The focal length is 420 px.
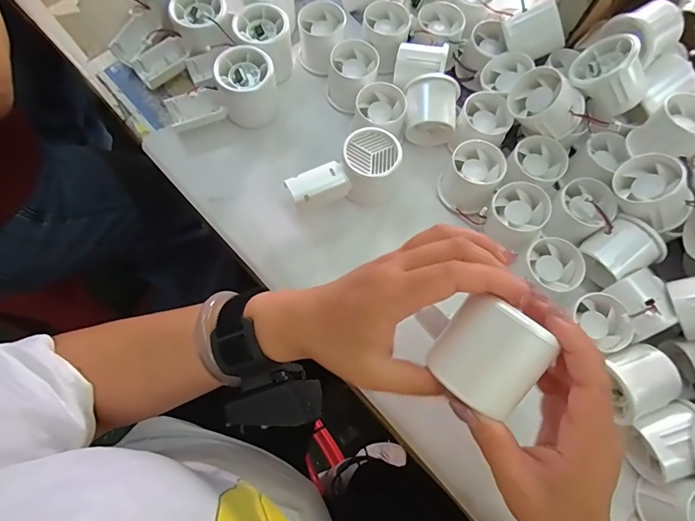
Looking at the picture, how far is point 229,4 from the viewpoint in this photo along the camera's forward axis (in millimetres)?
481

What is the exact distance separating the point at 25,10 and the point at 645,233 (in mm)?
708

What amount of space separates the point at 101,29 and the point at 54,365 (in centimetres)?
40.2

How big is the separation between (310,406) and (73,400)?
163 mm

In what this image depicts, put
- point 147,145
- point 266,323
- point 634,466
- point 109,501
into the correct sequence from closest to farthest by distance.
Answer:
1. point 109,501
2. point 266,323
3. point 634,466
4. point 147,145

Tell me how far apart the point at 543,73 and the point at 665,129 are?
0.115m

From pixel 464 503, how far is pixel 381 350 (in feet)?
0.623

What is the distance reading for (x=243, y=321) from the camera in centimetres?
28.3

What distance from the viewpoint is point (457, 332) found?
24.9 centimetres

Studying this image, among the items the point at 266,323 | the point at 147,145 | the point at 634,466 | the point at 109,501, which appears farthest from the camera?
the point at 147,145

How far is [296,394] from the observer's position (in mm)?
284

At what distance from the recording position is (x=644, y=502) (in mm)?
349

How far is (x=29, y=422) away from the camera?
0.798 ft

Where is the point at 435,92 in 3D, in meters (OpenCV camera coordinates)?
(0.090, -0.171, 0.427)

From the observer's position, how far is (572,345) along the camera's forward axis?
0.222 meters

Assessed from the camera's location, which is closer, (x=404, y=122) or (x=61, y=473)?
(x=61, y=473)

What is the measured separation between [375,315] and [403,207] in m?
0.209

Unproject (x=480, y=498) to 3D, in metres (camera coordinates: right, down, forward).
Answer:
(0.109, 0.196, 0.343)

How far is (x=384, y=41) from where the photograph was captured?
450mm

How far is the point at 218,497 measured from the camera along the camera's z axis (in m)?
0.262

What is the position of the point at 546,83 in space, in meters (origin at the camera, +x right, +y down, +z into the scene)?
(0.187, -0.167, 0.393)

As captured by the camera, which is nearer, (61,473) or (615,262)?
(61,473)

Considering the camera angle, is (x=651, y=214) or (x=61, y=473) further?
(x=651, y=214)
